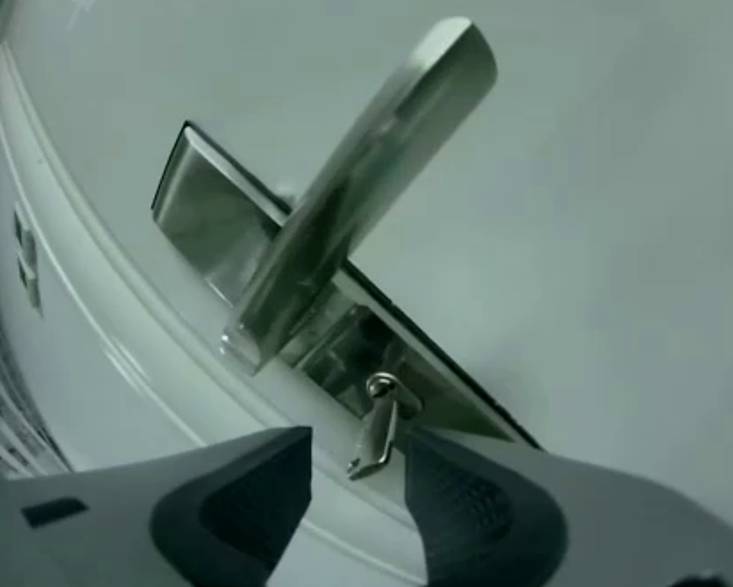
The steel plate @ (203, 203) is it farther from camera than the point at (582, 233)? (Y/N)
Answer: Y
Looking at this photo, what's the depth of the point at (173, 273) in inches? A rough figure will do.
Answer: In camera coordinates, the point at (173, 273) has a depth of 7 in.
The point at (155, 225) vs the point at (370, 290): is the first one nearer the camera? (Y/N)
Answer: N
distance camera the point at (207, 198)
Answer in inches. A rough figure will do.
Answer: The z-distance from the camera to the point at (207, 198) is 5 in.
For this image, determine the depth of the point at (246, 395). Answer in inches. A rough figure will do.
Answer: From the lens, the point at (246, 395) is about 8 in away.
